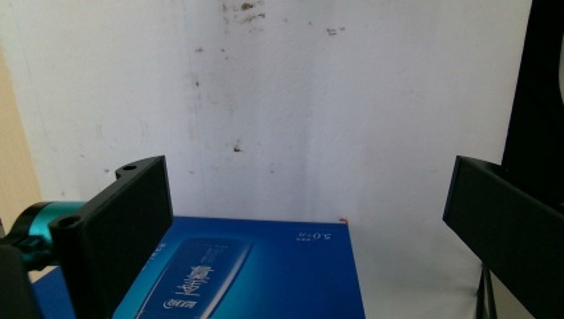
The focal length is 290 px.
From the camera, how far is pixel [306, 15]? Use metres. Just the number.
0.259
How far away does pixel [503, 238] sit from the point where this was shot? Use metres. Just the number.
0.075
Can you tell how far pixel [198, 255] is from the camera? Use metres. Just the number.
0.252
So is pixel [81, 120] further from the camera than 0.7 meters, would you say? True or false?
false
